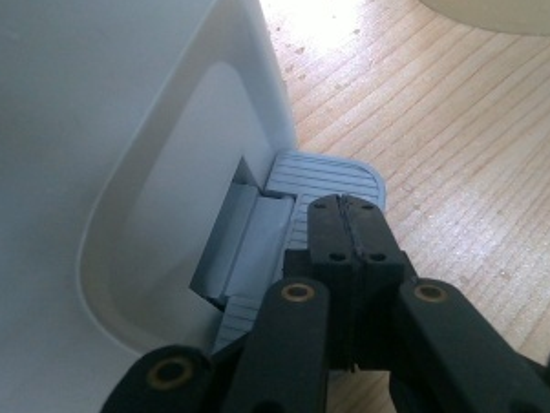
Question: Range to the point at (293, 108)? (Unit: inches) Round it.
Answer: ~7in

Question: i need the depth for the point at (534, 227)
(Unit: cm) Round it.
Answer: ~11cm

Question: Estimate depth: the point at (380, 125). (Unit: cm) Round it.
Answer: ~15cm

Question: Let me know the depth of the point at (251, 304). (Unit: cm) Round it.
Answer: ~10cm

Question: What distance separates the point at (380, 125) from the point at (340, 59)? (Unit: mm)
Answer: ~43mm

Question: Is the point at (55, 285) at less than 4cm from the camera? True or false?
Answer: False

